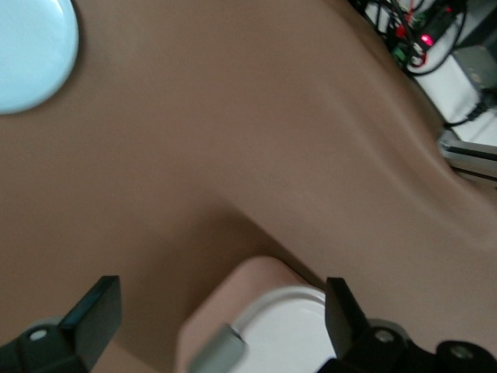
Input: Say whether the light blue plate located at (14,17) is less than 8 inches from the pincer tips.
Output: no
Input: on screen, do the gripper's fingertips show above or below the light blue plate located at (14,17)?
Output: below
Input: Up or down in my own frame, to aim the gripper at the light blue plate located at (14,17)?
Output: up
